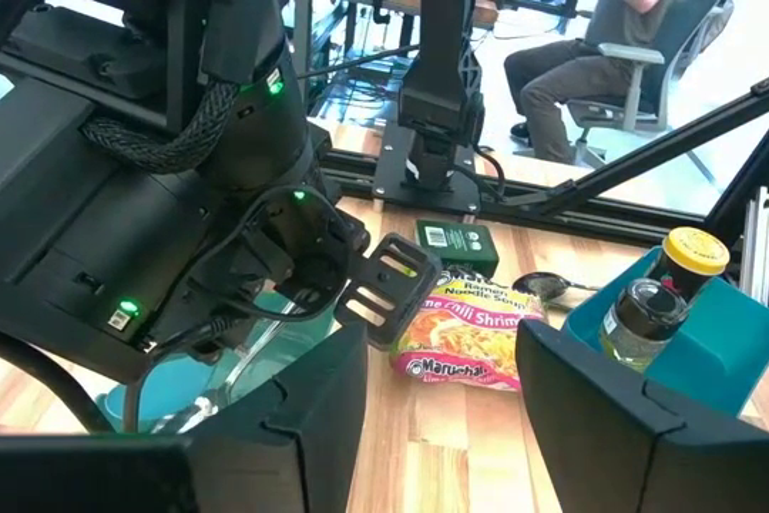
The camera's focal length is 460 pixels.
Where does the bottle near column 638, row 314 sit, left or right, with respect to the gripper?
Right.
What advance is still needed to bring the fingertips level with the bottle near column 638, row 314 in millimetres?
Around 191 millimeters.
